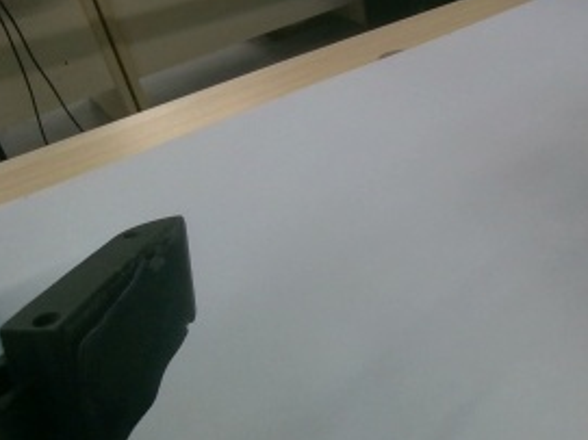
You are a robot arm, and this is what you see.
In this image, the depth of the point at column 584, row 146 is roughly 0.304 metres.
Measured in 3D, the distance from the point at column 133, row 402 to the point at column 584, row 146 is 0.331 metres.
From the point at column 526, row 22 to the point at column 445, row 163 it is 0.266 metres.
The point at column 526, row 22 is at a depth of 0.461 metres.
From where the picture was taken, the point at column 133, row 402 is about 0.078 metres away.
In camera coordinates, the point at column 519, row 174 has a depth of 0.293 metres.
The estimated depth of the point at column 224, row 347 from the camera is 0.233 metres.
